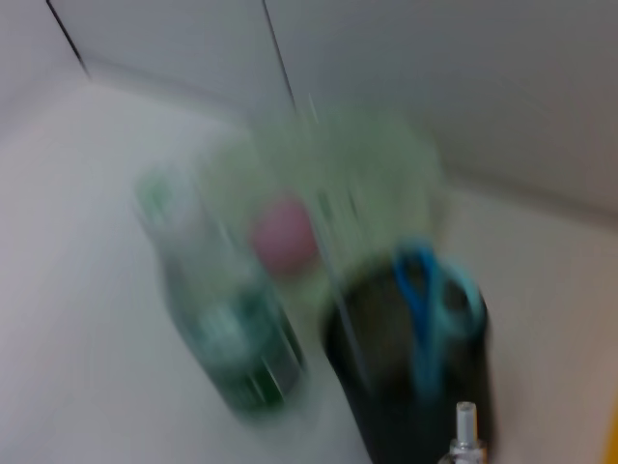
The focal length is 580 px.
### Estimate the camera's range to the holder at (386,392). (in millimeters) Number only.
270

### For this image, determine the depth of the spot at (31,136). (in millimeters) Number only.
708

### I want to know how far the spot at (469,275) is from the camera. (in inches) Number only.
17

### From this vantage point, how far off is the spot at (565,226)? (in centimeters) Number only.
43

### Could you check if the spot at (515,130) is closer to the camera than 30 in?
Yes.

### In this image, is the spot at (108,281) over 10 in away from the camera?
Yes.

